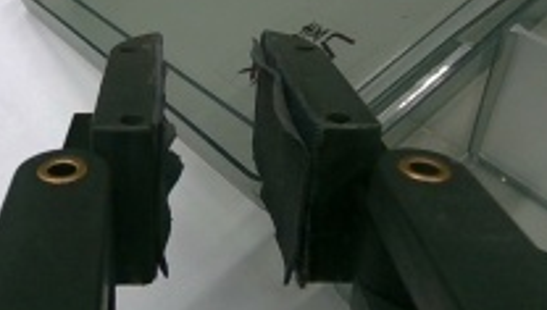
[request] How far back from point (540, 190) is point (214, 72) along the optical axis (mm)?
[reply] 23
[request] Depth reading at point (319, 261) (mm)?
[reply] 87
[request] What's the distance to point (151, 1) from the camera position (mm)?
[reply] 178
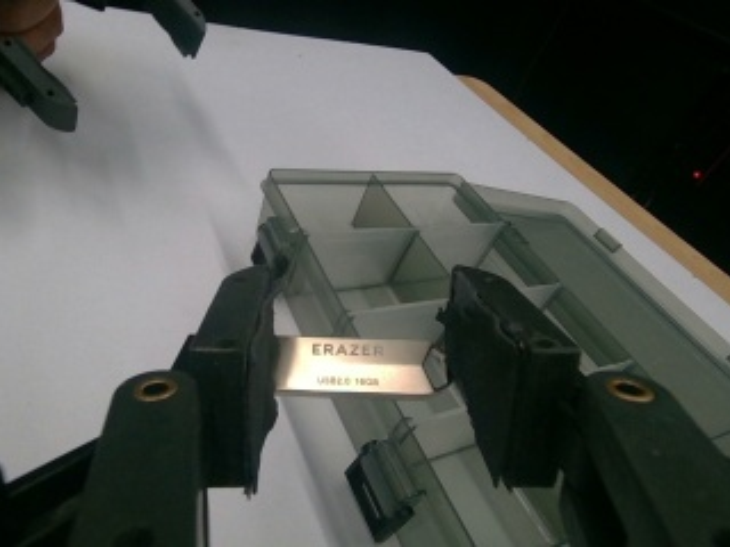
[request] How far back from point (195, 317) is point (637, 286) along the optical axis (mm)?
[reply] 146
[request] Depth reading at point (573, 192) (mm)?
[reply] 458
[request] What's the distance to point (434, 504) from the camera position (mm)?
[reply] 152
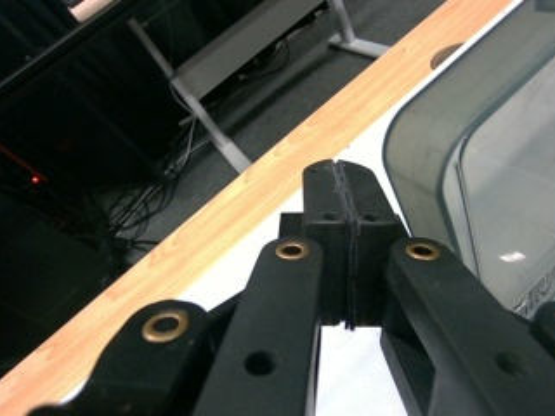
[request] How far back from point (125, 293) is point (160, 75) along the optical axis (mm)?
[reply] 1073
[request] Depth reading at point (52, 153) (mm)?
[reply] 1577
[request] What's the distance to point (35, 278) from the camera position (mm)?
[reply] 1201
